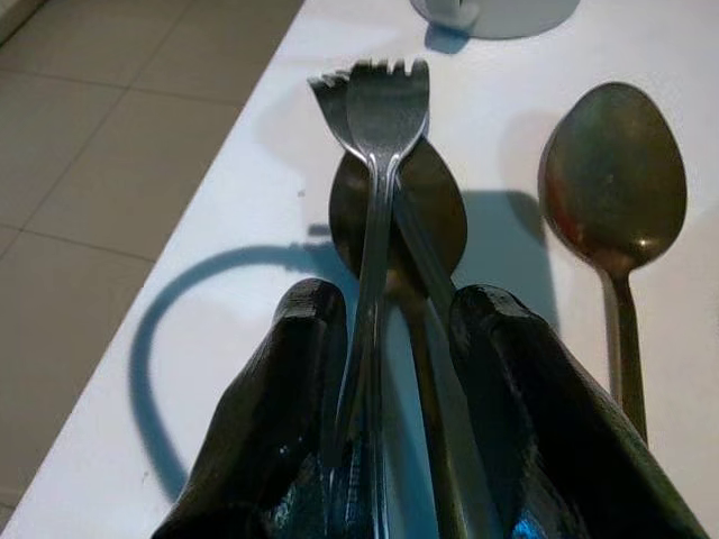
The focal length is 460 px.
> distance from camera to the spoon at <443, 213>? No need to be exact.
15 cm
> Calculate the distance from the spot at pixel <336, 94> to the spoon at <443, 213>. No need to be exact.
6 cm
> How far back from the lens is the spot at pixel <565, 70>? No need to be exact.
18 cm
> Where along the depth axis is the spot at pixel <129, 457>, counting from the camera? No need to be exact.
12 cm
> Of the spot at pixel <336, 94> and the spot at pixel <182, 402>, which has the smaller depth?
the spot at pixel <182, 402>
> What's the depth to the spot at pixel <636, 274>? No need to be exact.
13 cm
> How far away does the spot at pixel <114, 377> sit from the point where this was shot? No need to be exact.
13 cm
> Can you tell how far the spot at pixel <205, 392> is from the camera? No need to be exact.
13 cm
